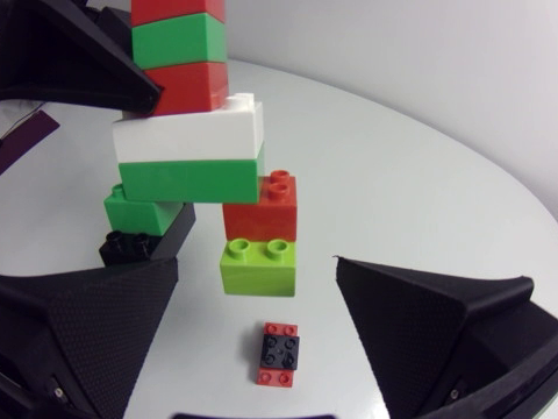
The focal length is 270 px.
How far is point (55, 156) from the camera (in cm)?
44.0
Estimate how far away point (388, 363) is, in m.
0.063
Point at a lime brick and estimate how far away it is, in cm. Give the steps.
Location: (259, 262)
Edges: (220, 266), (294, 268)
Span in pixels = √((294 − 220)² + (268 − 266)²) = 74 px
Real span ≈ 3.1 cm
Depth = focal length × real span / span in pixels = 270 × 3.1 / 74 = 11.3 cm
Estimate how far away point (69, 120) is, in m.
0.540
